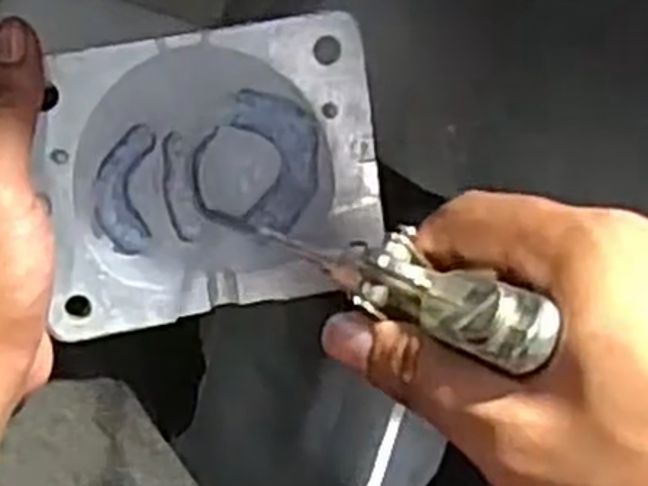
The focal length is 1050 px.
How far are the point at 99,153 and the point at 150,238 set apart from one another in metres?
0.038

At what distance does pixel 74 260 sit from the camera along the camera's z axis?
1.307 ft

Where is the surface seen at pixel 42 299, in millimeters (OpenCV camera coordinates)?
(-99, 20, 363)

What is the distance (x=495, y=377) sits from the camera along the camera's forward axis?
0.245 metres

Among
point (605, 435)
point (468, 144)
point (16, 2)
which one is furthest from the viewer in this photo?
point (468, 144)

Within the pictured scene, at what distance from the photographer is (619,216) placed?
0.246 metres

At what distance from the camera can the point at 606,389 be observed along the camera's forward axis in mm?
224

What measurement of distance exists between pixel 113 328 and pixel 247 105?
0.331 ft

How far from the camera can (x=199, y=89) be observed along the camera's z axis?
1.311 feet

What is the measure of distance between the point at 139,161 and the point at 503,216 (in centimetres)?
18.1

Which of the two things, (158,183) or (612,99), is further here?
(612,99)

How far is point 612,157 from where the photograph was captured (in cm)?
110.0

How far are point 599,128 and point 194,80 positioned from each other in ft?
2.528

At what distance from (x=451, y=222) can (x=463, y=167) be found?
761mm

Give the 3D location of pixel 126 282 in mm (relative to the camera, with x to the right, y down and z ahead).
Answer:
(-76, 15, 404)

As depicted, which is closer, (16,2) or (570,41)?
(16,2)

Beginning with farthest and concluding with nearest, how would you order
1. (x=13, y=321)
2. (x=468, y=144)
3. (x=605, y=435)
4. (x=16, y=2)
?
(x=468, y=144)
(x=16, y=2)
(x=13, y=321)
(x=605, y=435)

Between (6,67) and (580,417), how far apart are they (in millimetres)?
235

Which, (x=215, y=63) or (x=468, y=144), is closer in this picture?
(x=215, y=63)

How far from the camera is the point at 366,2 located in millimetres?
1028

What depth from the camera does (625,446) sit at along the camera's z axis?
0.221 metres

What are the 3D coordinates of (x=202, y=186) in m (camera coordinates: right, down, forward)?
(-0.048, -0.022, 0.409)

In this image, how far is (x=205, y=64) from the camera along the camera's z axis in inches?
15.64
